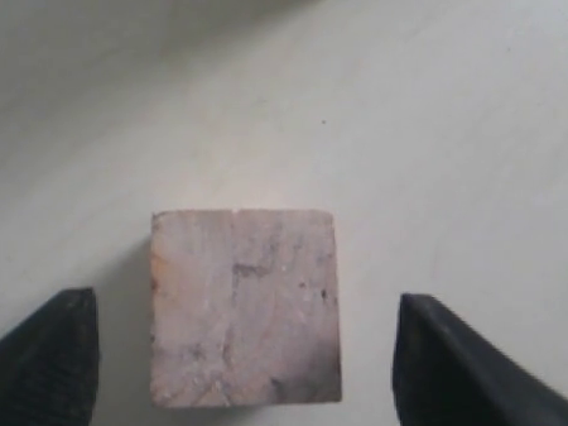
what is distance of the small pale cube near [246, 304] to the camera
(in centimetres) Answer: Depth: 12.8 centimetres.
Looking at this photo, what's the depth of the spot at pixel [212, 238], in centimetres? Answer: Depth: 12.8 centimetres.
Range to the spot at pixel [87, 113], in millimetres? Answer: I'd say 166 millimetres.
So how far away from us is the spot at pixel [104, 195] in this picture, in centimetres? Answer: Estimated at 16.5 centimetres.
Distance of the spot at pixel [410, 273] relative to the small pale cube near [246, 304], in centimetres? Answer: I get 6.2 centimetres.
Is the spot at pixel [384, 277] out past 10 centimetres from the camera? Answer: yes
